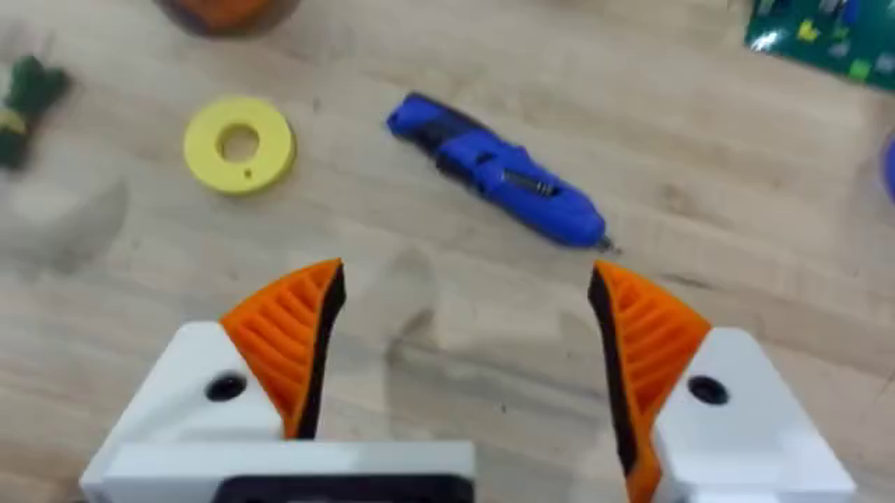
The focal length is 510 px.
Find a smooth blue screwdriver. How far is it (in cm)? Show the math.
Position in the image: (498, 171)
Edges: (486, 200), (520, 147)
Apparent span = sqrt((520 - 486)^2 + (200 - 147)^2) = 63 px
Actual span ≈ 5.3 cm
Distance = focal length * actual span / apparent span = 510 * 5.3 / 63 = 42.9 cm
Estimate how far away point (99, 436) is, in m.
0.401
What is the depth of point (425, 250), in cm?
44.5
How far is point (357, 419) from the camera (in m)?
0.414
